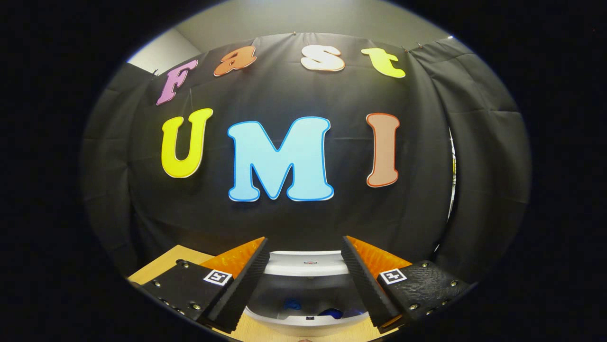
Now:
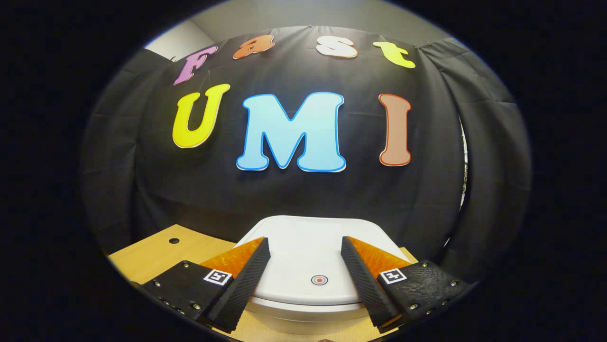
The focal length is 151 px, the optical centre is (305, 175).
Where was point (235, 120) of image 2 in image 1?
[222, 149]
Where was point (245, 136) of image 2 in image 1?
[234, 168]
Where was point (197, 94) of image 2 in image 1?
[180, 118]
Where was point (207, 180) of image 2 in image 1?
[203, 208]
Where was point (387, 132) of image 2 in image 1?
[374, 155]
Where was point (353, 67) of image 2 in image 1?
[340, 82]
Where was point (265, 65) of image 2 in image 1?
[247, 85]
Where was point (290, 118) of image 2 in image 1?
[277, 148]
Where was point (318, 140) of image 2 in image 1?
[306, 170]
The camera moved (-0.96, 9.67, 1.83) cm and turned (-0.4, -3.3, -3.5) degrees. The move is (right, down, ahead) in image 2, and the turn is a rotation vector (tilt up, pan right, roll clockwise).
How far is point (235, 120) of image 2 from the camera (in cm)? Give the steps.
Match in image 1: (222, 149)
Lens distortion: too large to triangulate
Depth ≈ 44.8 cm
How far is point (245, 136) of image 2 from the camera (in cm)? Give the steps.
Match in image 1: (234, 168)
Lens distortion: too large to triangulate
Depth ≈ 44.4 cm
